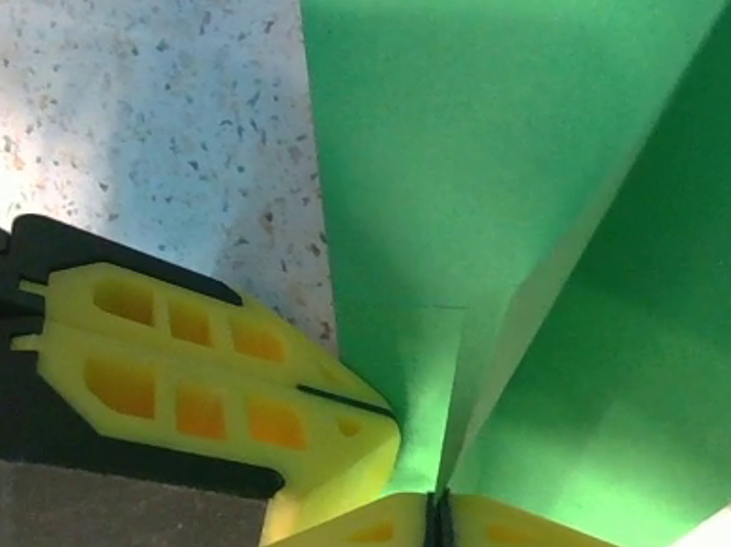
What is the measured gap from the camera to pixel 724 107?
0.095 meters

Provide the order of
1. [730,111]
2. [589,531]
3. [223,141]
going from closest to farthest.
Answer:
[730,111] < [589,531] < [223,141]

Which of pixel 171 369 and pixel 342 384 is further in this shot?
pixel 342 384

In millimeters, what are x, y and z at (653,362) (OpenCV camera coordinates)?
(42, 13, 105)

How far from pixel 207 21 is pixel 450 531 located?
0.381 ft

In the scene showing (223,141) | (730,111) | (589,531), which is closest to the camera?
(730,111)

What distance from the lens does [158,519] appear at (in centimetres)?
9.4

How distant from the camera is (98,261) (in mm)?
120

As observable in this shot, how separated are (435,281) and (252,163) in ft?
0.157

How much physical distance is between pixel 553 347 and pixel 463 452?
0.026 metres

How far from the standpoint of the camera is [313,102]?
13.9 cm

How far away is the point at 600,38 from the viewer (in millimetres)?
104

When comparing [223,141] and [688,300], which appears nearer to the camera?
[688,300]

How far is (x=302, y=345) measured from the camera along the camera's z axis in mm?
134

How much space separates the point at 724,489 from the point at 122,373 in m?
0.088

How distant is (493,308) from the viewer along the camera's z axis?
0.398ft

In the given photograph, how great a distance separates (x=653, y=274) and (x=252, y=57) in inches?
3.48

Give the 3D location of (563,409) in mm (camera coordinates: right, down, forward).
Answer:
(31, 22, 115)

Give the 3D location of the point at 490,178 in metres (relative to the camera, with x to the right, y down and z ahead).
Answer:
(0.020, -0.015, 0.118)

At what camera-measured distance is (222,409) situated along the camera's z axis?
109mm

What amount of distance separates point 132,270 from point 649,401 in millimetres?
85

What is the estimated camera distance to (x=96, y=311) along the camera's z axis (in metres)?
0.111

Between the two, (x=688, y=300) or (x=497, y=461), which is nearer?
(x=688, y=300)
